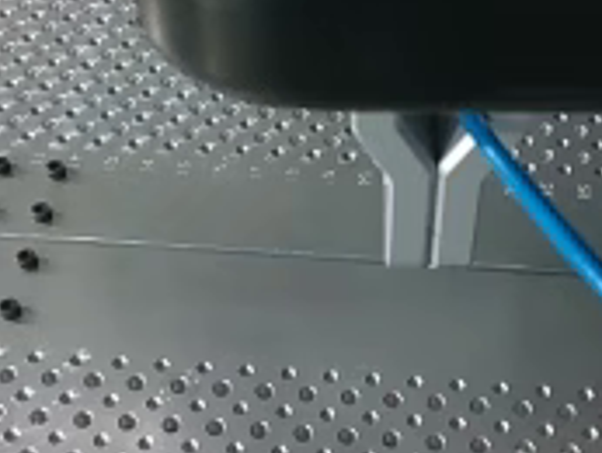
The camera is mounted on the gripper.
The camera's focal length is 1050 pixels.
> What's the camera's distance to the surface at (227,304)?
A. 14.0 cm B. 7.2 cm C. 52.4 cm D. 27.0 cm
C.
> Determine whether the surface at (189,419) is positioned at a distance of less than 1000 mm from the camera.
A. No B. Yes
B.
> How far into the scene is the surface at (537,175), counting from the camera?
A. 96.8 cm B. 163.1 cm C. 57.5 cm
C.
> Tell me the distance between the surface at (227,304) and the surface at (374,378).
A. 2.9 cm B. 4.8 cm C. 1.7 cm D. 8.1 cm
D.
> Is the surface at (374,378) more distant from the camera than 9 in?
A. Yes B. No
A.
